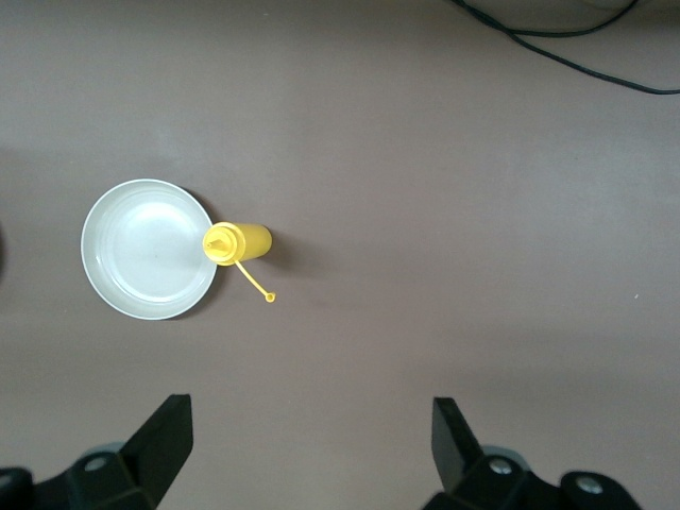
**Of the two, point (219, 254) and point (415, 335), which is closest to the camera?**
point (219, 254)

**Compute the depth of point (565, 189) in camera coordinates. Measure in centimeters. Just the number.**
55.8

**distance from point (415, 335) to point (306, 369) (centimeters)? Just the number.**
16.6

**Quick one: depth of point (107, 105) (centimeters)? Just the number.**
58.4

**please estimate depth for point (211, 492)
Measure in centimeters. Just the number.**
62.6

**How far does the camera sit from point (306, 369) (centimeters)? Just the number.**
60.0

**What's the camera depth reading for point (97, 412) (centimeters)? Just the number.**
62.5

